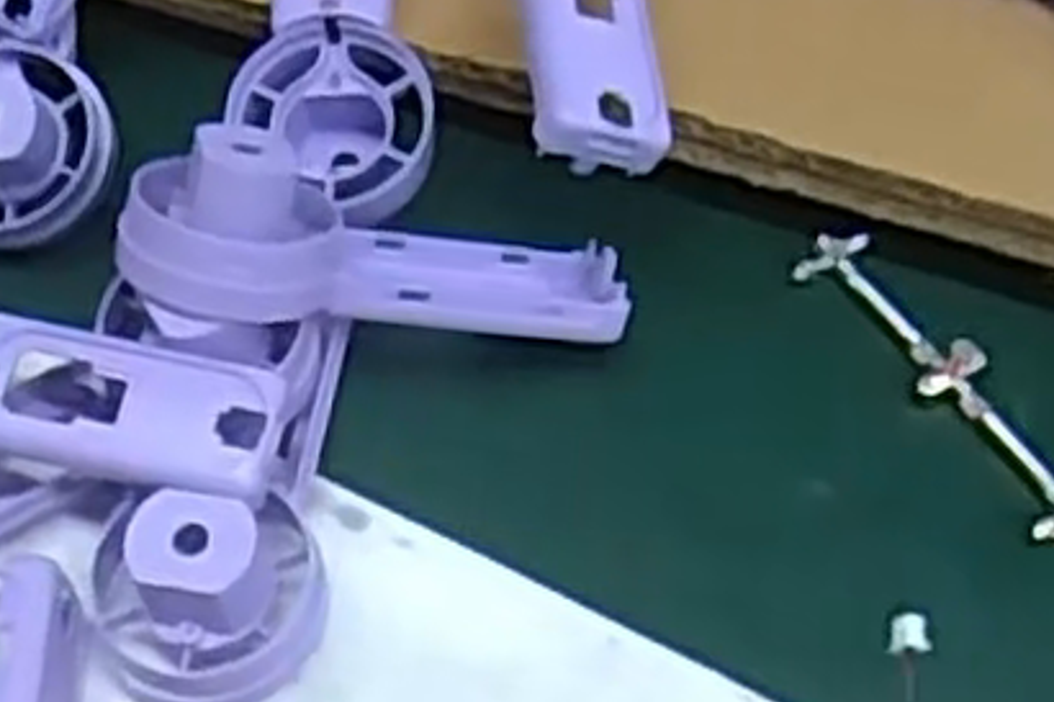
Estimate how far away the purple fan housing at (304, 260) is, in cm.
32.5
